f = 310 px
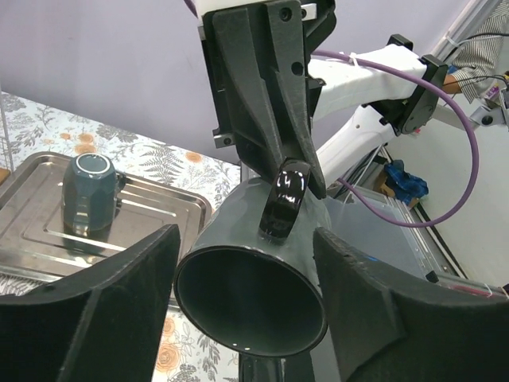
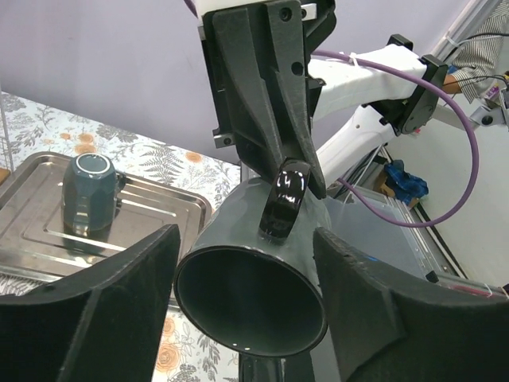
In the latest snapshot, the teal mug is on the left.
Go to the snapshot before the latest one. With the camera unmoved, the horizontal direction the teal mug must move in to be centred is right.
